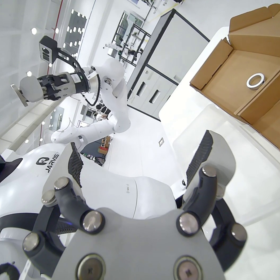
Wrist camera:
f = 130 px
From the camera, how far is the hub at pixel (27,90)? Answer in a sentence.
The hub at pixel (27,90) is at a depth of 28.3 centimeters.

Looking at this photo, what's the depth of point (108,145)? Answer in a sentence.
In camera coordinates, point (108,145) has a depth of 605.4 centimeters.

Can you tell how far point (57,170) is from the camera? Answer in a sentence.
The distance between the camera and point (57,170) comes out to 9.2 centimeters.

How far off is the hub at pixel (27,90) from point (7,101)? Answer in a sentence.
The real-world distance between point (7,101) and the hub at pixel (27,90) is approximately 578.2 centimeters.

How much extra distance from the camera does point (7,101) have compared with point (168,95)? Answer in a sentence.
The distance from the camera to point (7,101) minus the distance to point (168,95) comes out to 302.6 centimeters.

